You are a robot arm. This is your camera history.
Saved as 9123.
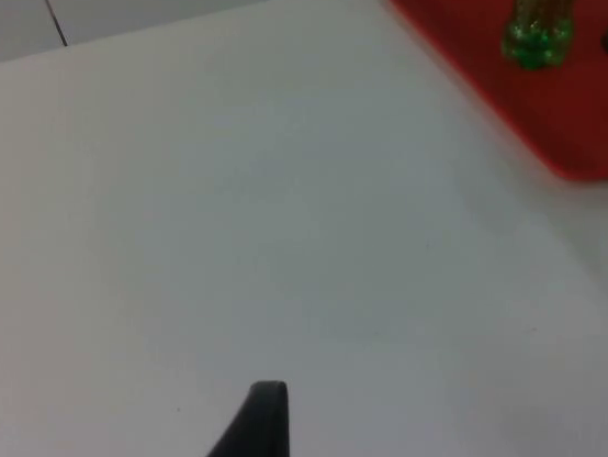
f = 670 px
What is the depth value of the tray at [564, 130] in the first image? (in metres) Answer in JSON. {"answer_m": 0.569}
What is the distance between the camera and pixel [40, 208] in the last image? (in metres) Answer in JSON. {"answer_m": 0.570}
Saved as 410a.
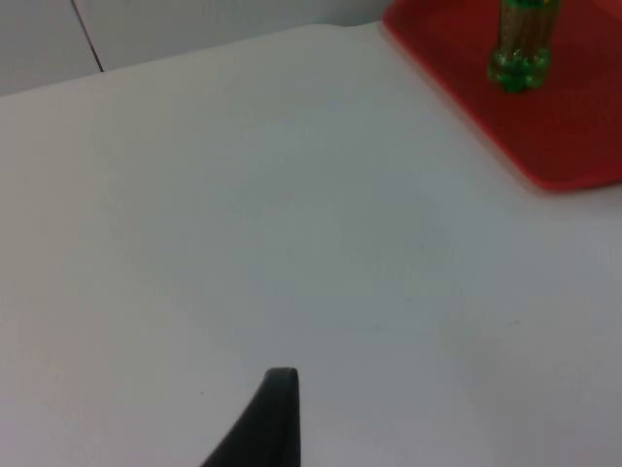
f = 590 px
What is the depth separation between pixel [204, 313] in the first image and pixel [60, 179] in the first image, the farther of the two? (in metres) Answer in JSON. {"answer_m": 0.109}
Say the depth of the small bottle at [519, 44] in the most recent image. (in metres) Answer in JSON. {"answer_m": 0.587}
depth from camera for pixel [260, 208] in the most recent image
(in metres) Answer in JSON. {"answer_m": 0.554}
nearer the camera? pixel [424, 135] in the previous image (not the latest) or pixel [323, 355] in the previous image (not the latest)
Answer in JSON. {"answer": "pixel [323, 355] in the previous image (not the latest)"}
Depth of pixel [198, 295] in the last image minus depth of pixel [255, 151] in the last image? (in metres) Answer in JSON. {"answer_m": -0.112}
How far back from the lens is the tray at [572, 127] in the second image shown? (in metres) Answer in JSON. {"answer_m": 0.581}
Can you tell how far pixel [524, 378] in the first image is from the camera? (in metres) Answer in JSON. {"answer_m": 0.427}
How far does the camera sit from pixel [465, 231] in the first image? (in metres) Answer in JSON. {"answer_m": 0.511}
